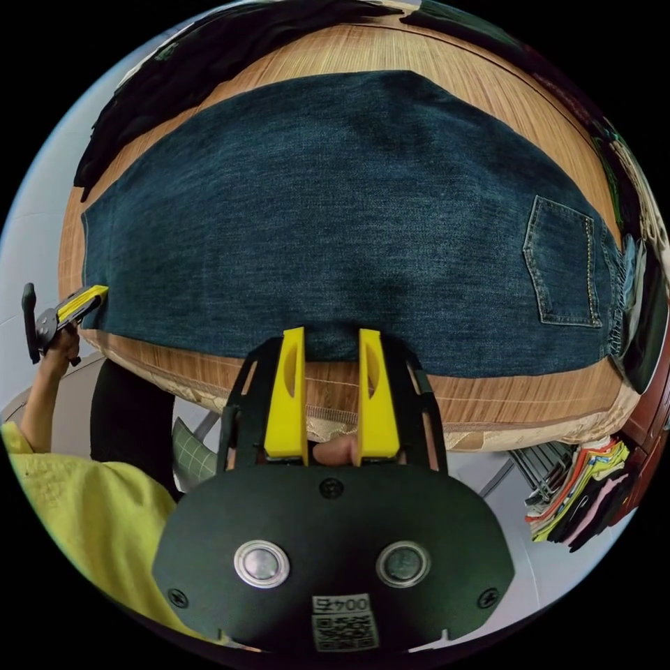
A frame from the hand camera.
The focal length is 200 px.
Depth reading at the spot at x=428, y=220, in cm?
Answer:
12.6 cm.
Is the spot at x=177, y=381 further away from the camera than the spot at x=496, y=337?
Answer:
Yes.
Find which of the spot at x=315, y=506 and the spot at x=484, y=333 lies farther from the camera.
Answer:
The spot at x=484, y=333.
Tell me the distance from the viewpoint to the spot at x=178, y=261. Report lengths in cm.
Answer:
15.7 cm.
